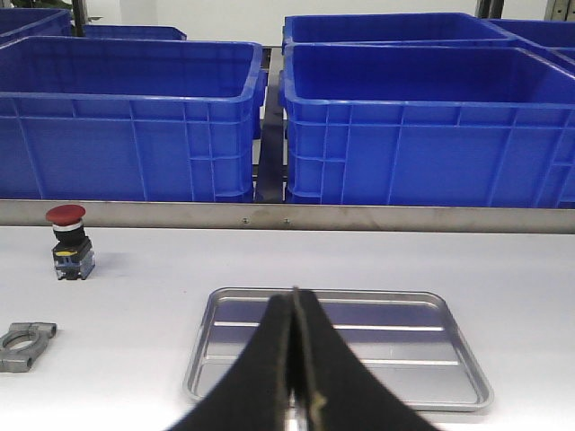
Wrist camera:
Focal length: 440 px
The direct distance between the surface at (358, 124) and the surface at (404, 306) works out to 9 inches.
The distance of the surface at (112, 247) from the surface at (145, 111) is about 7 inches.
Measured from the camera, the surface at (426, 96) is 33 inches away.
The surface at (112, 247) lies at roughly 22 inches from the camera.
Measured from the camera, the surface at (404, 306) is 18 inches away.
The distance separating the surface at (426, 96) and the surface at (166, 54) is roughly 19 inches.
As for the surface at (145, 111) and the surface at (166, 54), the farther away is the surface at (166, 54).
